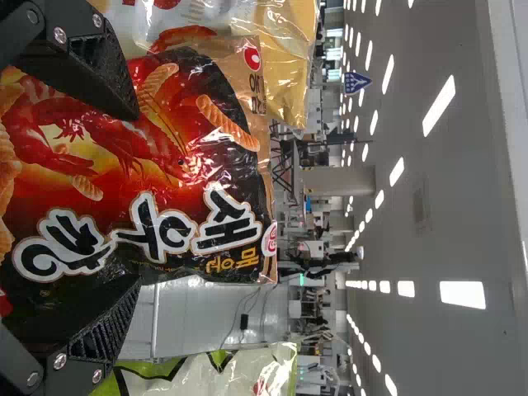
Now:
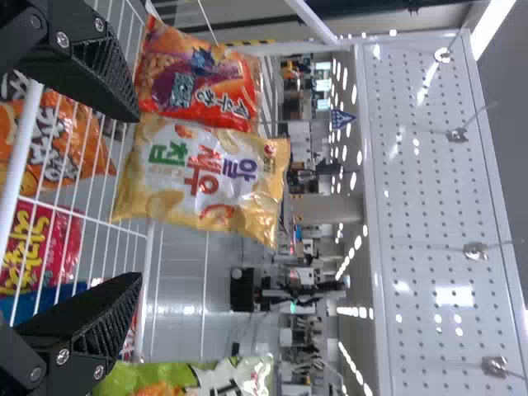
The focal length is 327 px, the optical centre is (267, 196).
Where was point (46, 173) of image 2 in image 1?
out of view
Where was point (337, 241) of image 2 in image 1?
[346, 215]
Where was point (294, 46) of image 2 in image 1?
out of view
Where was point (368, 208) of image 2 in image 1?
[497, 51]
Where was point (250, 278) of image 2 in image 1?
hidden
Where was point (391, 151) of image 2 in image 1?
out of view
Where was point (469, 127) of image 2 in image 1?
out of view
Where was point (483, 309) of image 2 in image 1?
out of view
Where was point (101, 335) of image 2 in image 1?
on the gripper
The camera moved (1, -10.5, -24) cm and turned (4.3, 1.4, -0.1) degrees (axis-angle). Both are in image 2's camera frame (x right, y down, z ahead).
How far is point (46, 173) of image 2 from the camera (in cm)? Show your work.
Same point in image 1: out of view, so can't triangulate
Estimated depth ≈ 52.1 cm
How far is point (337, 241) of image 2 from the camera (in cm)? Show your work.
Same point in image 1: (346, 215)
Lens distortion: small
Without the rotation = (346, 215) rotated by (-4.3, -1.4, 0.1) degrees = (338, 240)
Disparity in x = 338 - 337 = 1 px, too small to triangulate
Estimated depth ≈ 658.6 cm
